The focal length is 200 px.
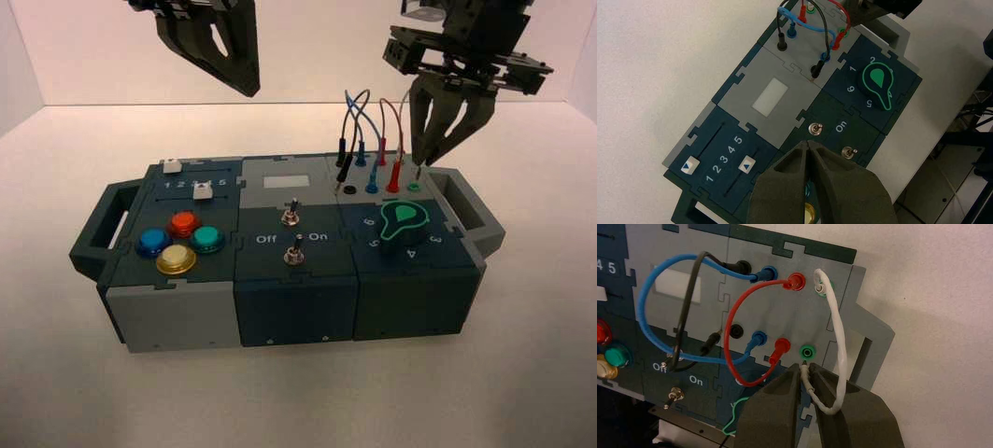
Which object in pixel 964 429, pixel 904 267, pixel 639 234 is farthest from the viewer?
pixel 964 429

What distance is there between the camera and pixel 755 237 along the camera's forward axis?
145 mm

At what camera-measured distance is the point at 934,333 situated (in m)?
0.215

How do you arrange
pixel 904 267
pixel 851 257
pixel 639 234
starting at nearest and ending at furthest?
pixel 851 257
pixel 639 234
pixel 904 267

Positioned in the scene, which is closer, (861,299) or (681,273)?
(681,273)

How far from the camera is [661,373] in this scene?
0.701 feet

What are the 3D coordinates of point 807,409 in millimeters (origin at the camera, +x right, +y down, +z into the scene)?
(13, 68, 186)

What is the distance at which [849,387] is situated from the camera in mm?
79

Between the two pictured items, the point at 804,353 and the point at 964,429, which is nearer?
the point at 804,353

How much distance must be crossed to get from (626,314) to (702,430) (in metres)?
0.304

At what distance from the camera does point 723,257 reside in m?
0.155

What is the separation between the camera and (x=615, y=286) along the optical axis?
0.615 feet

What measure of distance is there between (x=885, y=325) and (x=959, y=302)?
11.3 centimetres

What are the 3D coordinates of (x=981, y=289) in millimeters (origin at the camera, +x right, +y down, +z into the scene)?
(182, -46, 192)

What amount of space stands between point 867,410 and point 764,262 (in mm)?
126

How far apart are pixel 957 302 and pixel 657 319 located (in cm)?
29.9

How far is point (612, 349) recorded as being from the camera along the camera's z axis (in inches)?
8.21

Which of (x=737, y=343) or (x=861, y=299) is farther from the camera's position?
(x=861, y=299)

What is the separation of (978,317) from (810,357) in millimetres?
182

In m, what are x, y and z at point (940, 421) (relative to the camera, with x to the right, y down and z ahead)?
(0.184, 0.108, 0.249)

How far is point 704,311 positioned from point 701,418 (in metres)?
0.127

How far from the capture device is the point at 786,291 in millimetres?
154

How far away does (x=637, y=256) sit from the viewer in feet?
0.563
